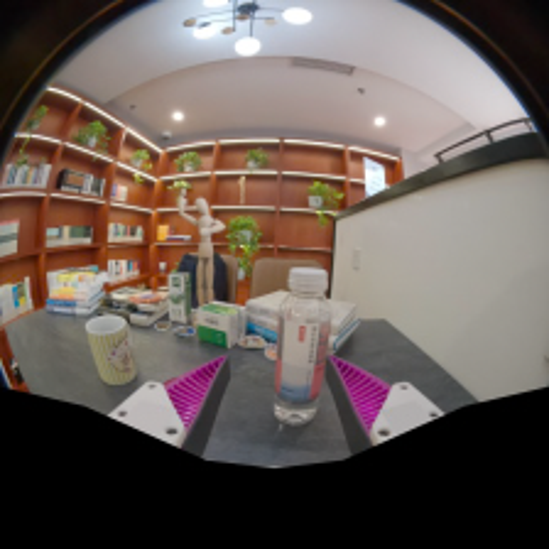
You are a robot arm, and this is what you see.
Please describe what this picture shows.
The picture shows a gripper with magenta-ribbed fingers over a dark table holding a bottle, a cup, books, boxes and a wooden figure, with wooden bookshelves and green plants in the background.

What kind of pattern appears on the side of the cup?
The cup has a pattern of vertical stripes with a printed design on its side.

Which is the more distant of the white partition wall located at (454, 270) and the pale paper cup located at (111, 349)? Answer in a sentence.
Between the white partition wall located at (454, 270) and the pale paper cup located at (111, 349), the more distant from the lens is the white partition wall.

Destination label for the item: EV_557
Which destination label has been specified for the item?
The specified destination label is EV_557.

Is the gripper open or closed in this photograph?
The gripper is open.

